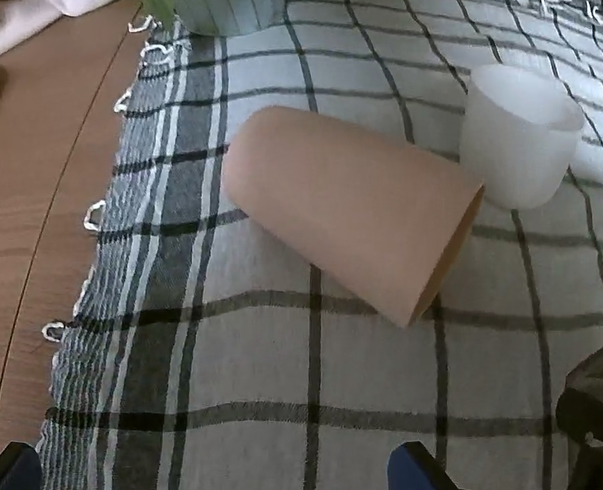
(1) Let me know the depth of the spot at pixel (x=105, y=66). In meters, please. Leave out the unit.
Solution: 0.331
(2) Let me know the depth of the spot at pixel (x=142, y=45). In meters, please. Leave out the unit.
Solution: 0.342
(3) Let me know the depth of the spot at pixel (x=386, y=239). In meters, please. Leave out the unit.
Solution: 0.150
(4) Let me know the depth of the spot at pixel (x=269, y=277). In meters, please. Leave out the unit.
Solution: 0.206
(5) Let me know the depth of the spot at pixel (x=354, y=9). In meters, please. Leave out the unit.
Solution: 0.352
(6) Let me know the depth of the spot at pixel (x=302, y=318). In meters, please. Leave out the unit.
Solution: 0.195
